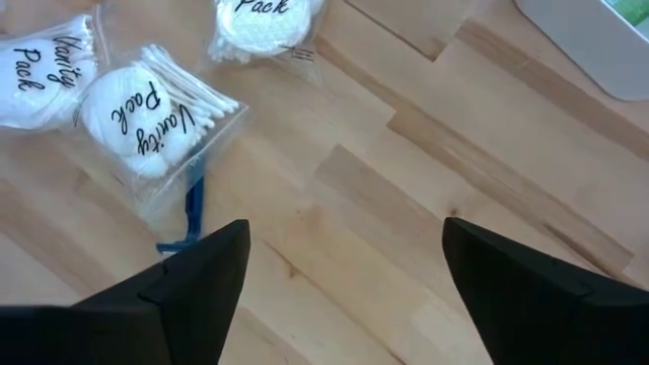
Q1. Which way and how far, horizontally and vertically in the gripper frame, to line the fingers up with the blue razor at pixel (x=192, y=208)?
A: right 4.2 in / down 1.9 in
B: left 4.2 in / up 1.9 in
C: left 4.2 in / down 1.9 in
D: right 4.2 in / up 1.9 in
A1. C: left 4.2 in / down 1.9 in

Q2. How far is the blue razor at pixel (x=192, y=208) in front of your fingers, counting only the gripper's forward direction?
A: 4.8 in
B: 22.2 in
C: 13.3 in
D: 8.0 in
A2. A: 4.8 in

